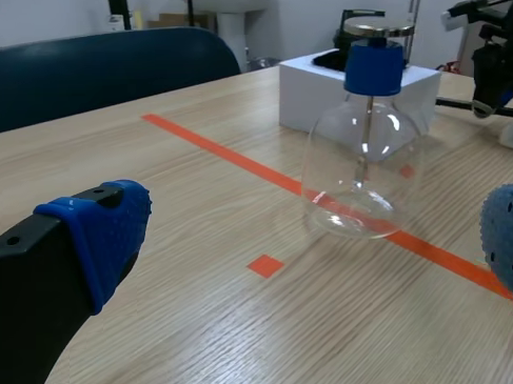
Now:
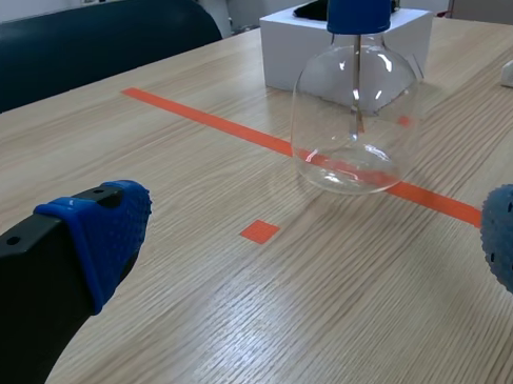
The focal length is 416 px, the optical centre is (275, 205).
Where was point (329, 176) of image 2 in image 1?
[333, 218]
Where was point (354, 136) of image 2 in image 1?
[359, 184]
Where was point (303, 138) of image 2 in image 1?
[312, 179]
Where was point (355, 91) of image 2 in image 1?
[364, 144]
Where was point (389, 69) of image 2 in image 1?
[396, 129]
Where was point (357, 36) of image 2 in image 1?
[370, 97]
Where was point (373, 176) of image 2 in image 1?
[374, 222]
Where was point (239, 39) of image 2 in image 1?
[257, 75]
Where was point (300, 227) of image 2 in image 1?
[303, 265]
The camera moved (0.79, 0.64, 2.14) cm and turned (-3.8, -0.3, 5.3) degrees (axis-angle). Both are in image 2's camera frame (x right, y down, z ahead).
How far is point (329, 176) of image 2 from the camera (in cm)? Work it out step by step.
In image 1: (333, 218)
Lens distortion: small
Without the rotation = (333, 218) rotated by (3.8, 0.3, -5.3) degrees = (335, 185)
Parallax in y = 185 - 176 = 9 px, too small to triangulate
Depth ≈ 29.2 cm
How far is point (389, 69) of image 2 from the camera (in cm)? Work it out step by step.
In image 1: (396, 129)
Lens distortion: small
Without the rotation = (396, 129) rotated by (3.8, 0.3, -5.3) degrees = (391, 89)
Parallax in y = 89 - 69 = 20 px
Pixels from centre = 89 - 205 = -116 px
Depth = (focal length · move down - pixels from centre · move ahead) / parallax = (416 · 0.64 - (-116) · 2.14) / 20 = (266.24 - (-248.24)) / 20 = 514.48 / 20 = 25.7 cm
